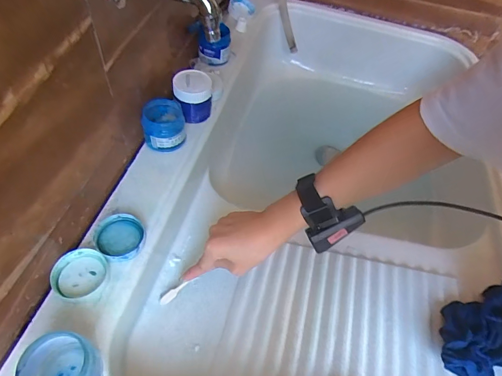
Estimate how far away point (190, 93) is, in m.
0.499
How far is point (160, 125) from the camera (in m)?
0.464
